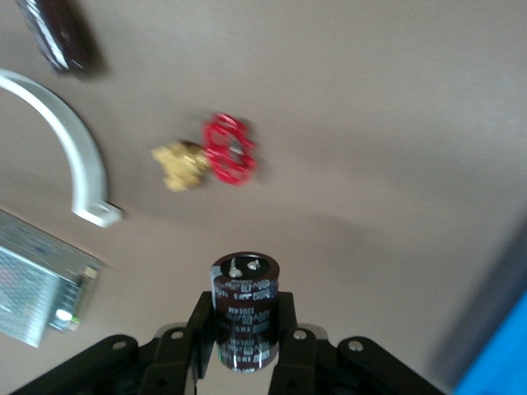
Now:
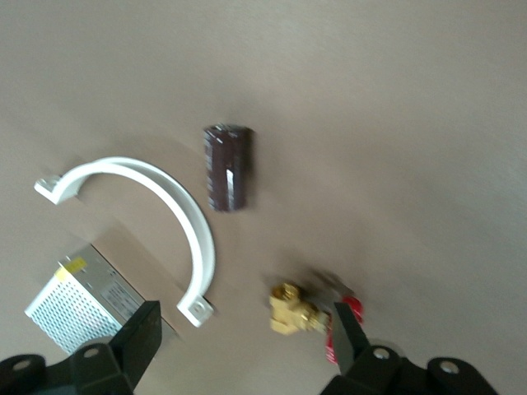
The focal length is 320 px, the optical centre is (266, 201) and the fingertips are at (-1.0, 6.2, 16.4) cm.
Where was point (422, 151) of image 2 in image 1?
out of view
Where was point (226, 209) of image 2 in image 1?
[73, 71]
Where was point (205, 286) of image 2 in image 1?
[102, 187]
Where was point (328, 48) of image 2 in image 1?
out of view
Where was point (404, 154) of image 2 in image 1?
out of view
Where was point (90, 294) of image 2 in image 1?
out of view
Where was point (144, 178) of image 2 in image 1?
out of view
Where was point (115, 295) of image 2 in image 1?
[15, 236]
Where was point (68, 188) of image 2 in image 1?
out of view
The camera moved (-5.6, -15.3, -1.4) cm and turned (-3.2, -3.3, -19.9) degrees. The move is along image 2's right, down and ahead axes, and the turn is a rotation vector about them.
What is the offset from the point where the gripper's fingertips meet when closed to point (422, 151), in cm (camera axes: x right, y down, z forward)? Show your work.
Same point in image 1: out of view, so can't triangulate
Estimated depth ≈ 21.2 cm
Right of the camera ≈ 10.5 cm
Down from the camera ≈ -3.3 cm
Offset = (right, down, depth) - fingertips = (10.5, -3.3, 21.2) - (-1.0, 6.2, 16.4) = (11.5, -9.5, 4.8) cm
Between the fingers? no
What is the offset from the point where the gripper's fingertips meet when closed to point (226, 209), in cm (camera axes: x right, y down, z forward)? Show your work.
Same point in image 1: (73, 71)
Lens distortion: small
Corrected for the turn = (73, 71) rotated by (3.2, 3.3, 19.9) degrees = (150, -2)
Disparity in y = -2 - 209 = -211 px
Pixels from centre = -2 - 201 = -203 px
Depth = (focal length * move down - pixels from centre * move ahead) / disparity = (320 * (-15.3) - (-203) * (-1.4)) / (-211) = (-4896 - 284.2) / (-211) = -5180.2 / (-211) = 24.6 cm
Right of the camera = (x - centre x) * depth / focal length = (226 - 266) * 24.6 / 320 = -3.1 cm
Down from the camera = (y - centre y) * depth / focal length = (209 - 201) * 24.6 / 320 = 0.6 cm
Offset = (right, down, depth) - fingertips = (-3.1, 0.6, 24.6) - (-1.0, 6.2, 16.4) = (-2.1, -5.6, 8.2) cm
Between the fingers? no
